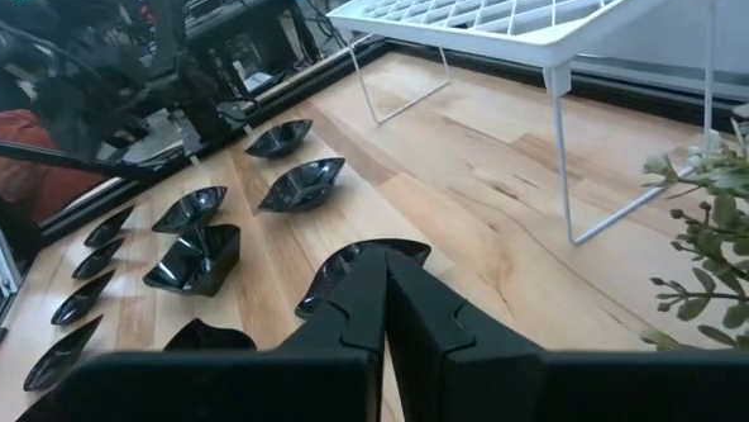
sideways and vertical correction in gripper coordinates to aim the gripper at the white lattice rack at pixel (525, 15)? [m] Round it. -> The alignment correction needed for the white lattice rack at pixel (525, 15) in the gripper's frame is 0.10 m to the right and 0.07 m up.
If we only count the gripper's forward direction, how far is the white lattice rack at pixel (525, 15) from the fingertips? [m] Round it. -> I'd say 0.19 m.
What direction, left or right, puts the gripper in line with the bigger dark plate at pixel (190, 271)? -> Looks like left.
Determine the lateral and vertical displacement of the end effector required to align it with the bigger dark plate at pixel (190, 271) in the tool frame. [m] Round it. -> The alignment correction needed for the bigger dark plate at pixel (190, 271) in the end effector's frame is 0.18 m to the left and 0.18 m down.
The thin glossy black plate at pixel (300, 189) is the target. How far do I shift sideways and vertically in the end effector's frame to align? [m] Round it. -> The gripper should go 0.06 m to the left and 0.10 m down.
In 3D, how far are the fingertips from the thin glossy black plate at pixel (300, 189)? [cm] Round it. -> Looks like 37 cm.
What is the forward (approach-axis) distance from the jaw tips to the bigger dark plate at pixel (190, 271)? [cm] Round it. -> About 29 cm along the axis.
